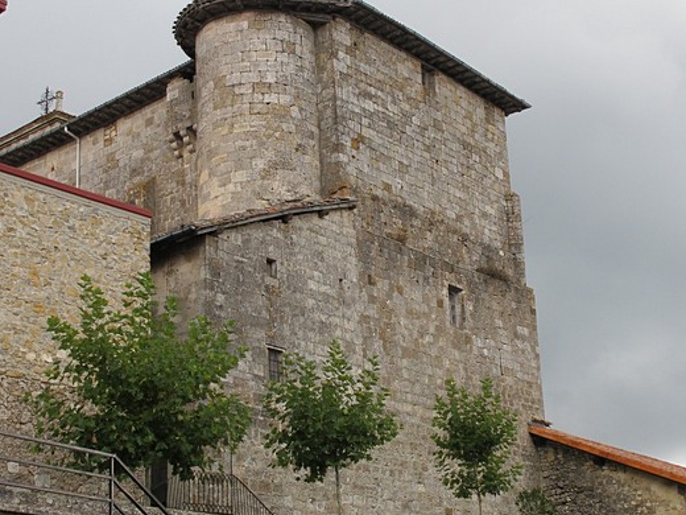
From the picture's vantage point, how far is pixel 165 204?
30107 mm

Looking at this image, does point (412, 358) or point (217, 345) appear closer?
point (217, 345)

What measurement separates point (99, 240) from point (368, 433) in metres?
5.52

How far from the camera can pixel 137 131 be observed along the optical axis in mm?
31489

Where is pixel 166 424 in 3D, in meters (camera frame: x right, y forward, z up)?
(-2.49, 17.90, -2.36)

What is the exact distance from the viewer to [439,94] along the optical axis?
31.2m

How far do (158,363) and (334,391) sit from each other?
451 centimetres

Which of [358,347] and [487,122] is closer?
[358,347]

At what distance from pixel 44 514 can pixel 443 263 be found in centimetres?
1842

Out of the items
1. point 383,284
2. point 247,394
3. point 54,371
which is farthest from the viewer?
point 383,284

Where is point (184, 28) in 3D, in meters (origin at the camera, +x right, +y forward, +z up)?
(-3.66, 29.03, 5.27)

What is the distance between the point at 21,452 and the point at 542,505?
14.6 meters

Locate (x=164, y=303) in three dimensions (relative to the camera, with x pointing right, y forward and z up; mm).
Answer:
(-3231, 22869, -822)

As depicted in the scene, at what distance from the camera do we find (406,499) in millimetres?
26009

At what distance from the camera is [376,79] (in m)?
29.2

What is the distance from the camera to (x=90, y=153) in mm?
33016

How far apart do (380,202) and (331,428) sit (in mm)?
8187

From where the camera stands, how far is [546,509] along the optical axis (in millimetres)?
29465

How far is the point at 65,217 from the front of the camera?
20.4 metres

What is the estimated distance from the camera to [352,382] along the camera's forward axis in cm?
2278

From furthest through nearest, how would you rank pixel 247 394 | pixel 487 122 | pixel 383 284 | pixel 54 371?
pixel 487 122 > pixel 383 284 > pixel 247 394 > pixel 54 371

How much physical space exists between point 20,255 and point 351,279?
852 centimetres

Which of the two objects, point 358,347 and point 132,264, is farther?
point 358,347
